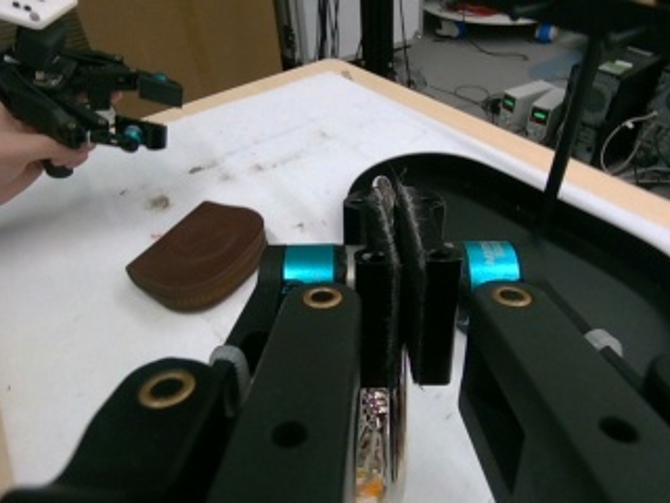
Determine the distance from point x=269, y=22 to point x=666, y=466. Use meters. 2.123 m
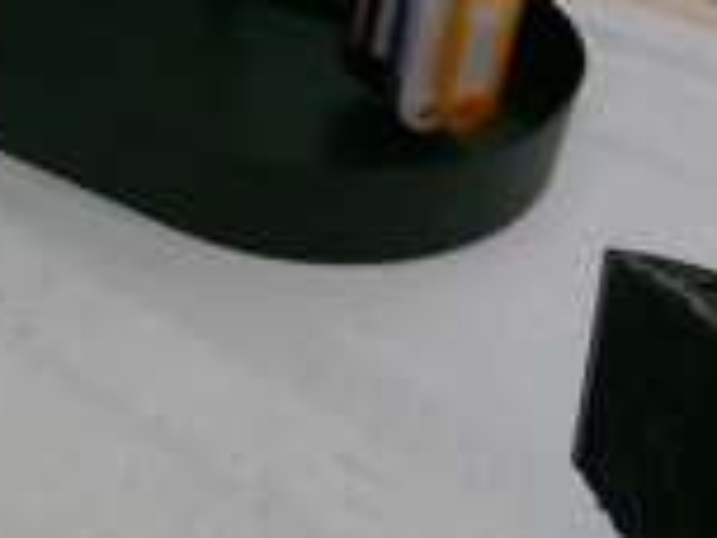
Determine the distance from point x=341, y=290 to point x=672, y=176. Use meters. 0.121 m
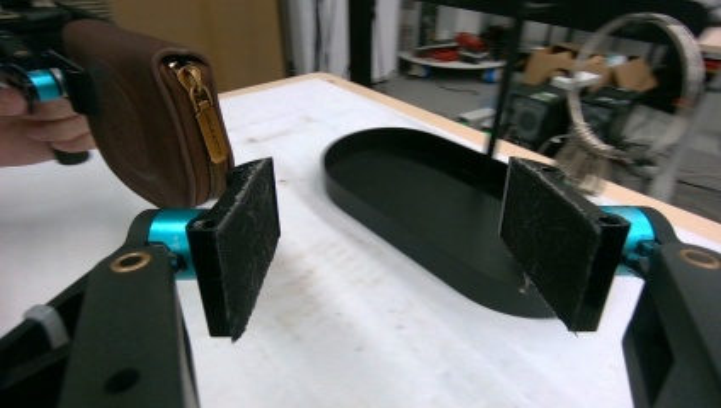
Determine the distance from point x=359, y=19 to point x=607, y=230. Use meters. 1.480 m
